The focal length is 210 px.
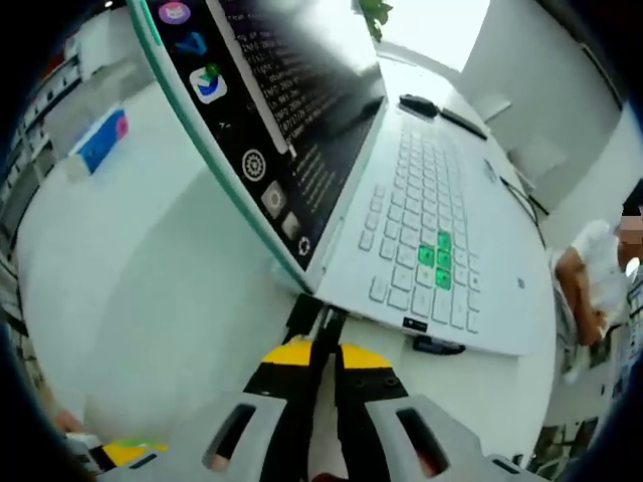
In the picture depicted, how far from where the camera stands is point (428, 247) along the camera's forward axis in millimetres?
159

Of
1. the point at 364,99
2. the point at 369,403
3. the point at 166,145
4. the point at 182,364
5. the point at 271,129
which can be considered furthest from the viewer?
the point at 166,145

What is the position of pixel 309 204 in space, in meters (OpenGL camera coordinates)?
(-0.009, 0.020, -0.108)

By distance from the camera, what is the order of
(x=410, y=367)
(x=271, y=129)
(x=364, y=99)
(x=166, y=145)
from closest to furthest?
(x=271, y=129) → (x=410, y=367) → (x=364, y=99) → (x=166, y=145)

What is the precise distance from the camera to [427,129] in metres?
0.29

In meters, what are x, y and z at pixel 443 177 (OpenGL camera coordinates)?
(0.139, 0.078, -0.219)

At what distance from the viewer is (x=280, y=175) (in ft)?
0.28

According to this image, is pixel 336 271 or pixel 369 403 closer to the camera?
pixel 369 403

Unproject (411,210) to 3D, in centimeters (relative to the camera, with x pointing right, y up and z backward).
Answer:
(7.4, 2.8, -17.6)

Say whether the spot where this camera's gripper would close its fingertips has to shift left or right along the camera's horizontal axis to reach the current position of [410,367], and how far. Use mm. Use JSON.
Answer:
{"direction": "right", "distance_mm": 50}

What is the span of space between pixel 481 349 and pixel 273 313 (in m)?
0.17

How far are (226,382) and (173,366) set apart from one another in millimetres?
42

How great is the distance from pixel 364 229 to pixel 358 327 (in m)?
0.07

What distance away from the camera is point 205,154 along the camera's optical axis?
0.05m

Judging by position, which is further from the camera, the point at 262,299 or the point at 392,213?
the point at 392,213

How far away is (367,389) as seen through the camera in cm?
6.5

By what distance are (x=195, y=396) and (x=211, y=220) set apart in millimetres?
141

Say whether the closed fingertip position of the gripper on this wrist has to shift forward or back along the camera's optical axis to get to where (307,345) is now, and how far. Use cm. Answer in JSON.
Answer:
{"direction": "back", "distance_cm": 3.1}

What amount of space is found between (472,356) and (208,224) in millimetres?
260

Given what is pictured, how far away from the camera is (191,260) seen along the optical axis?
143 millimetres

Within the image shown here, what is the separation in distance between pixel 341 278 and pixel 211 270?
9.6 centimetres

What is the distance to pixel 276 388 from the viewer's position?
2.40 inches

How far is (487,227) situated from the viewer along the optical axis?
194 millimetres

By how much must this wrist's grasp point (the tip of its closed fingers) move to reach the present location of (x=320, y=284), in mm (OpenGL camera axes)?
(-15, 29, -1)

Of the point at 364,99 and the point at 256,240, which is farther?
the point at 364,99

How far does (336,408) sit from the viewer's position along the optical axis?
0.11 m

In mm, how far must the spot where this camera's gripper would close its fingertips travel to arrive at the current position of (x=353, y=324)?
15
